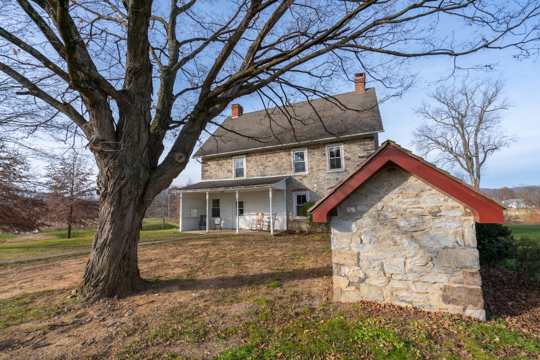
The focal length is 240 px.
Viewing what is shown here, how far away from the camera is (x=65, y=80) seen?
4312mm

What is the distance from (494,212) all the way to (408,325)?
6.68 ft

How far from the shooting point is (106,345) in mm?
3133

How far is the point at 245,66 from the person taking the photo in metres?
5.31

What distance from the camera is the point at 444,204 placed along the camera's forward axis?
3797mm

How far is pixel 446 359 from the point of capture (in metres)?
2.81

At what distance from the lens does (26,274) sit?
664 centimetres

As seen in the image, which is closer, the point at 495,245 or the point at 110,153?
the point at 110,153

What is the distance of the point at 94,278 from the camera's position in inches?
175

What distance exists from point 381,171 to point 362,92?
1488 cm

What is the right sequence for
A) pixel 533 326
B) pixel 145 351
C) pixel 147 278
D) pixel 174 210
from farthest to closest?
pixel 174 210, pixel 147 278, pixel 533 326, pixel 145 351

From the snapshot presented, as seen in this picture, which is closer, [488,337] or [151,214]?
[488,337]

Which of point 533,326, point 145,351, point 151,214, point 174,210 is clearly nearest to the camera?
point 145,351

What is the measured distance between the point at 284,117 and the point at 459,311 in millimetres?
15799

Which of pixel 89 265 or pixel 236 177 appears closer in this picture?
pixel 89 265

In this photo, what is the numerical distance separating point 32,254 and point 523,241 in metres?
16.6

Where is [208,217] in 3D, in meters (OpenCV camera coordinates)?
(-3.99, 2.46, 15.61)

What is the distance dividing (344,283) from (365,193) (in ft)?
5.45

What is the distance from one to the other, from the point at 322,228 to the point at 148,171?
1103cm

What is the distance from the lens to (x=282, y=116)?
17.8 m

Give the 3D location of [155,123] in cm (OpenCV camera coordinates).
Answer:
(-251, -124, 527)

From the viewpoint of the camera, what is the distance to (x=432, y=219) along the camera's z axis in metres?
3.84

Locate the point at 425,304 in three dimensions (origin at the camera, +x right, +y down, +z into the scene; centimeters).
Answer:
(249, 199, 386)
